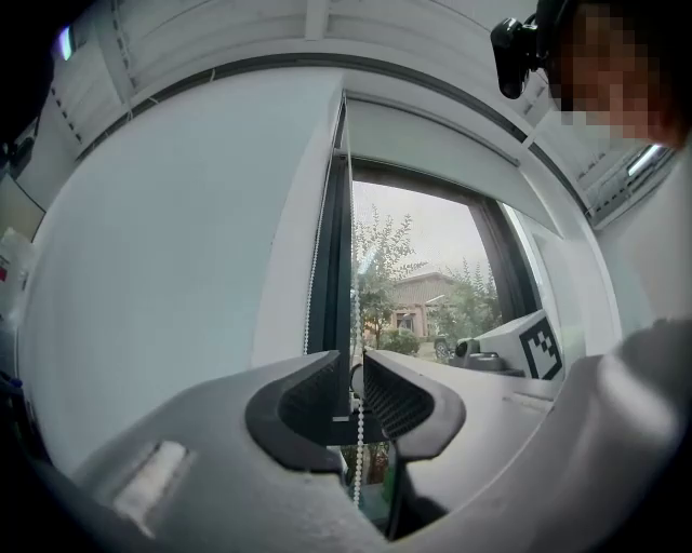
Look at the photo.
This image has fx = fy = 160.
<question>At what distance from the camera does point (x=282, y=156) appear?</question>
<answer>Roughly 11.6 centimeters.</answer>
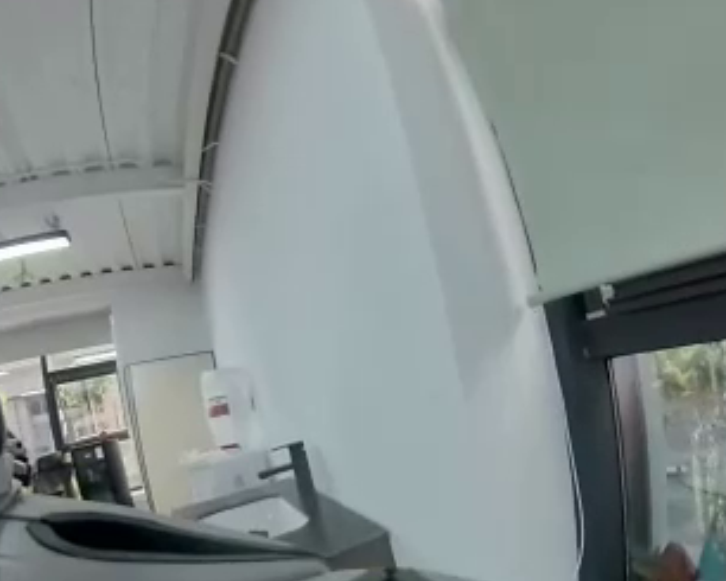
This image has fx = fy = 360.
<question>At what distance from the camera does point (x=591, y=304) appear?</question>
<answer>Roughly 52.8 centimeters.</answer>
